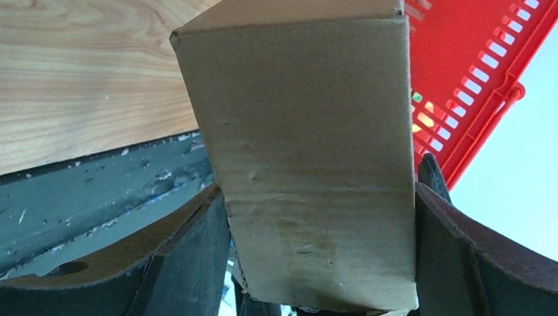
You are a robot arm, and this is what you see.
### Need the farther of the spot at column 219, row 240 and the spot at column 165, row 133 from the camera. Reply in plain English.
The spot at column 165, row 133 is further away.

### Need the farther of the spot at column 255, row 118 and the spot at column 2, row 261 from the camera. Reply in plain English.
The spot at column 2, row 261 is further away.

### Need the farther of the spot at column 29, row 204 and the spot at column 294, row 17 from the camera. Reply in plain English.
The spot at column 29, row 204 is further away.

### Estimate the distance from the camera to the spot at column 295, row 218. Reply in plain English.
Its depth is about 5.1 inches.

